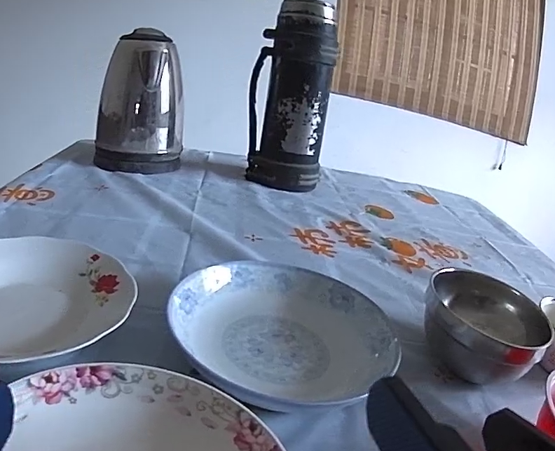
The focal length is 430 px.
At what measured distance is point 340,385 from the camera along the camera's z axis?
0.286m

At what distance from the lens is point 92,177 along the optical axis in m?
0.627

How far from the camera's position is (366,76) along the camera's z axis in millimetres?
1958

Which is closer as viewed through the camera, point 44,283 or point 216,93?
point 44,283

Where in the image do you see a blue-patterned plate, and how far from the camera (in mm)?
[285, 332], 335 mm

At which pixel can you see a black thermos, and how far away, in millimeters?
(292,94), 678 millimeters

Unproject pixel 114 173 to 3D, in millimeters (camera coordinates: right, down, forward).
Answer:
(-264, -88, 664)

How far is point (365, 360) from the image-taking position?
31.2 cm

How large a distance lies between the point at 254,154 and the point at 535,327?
1.777ft

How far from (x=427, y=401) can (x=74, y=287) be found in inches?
11.75

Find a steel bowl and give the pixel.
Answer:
[485, 325]

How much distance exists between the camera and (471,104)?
6.581 ft

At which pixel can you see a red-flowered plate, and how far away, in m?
(22, 297), 0.298 m

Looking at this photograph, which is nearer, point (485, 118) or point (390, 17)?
point (390, 17)

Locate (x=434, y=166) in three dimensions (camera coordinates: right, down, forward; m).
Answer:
(0.814, -0.305, 2.093)

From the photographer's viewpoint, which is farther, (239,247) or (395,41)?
(395,41)

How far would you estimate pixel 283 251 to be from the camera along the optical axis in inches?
19.33

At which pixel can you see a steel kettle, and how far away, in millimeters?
(141, 101), 660 millimeters

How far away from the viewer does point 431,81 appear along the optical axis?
197.0 cm

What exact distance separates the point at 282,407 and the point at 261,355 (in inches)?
2.82

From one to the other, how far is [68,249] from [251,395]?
0.221 metres

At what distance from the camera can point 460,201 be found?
958 mm
